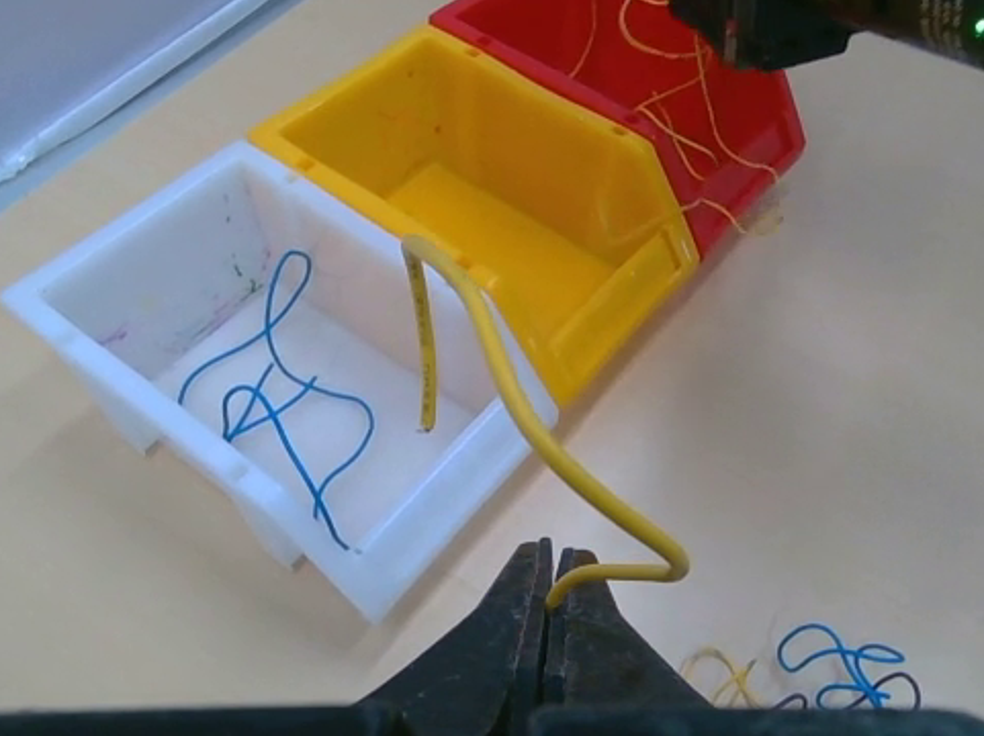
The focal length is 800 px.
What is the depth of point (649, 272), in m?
0.377
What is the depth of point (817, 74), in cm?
53.6
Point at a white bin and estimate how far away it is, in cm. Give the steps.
Pixel: (162, 289)
Endpoints: (123, 216), (465, 521)
Apparent size = sqrt((465 - 123)^2 + (521 - 216)^2) = 458 px
True size ≈ 17.9 cm
Distance from the camera = focal length * true size / apparent size = 800 * 17.9 / 458 = 31.3 cm
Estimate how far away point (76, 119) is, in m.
0.449
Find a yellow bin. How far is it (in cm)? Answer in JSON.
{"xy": [553, 201], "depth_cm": 41.8}
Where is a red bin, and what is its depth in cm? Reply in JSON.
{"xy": [553, 23], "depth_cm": 45.9}
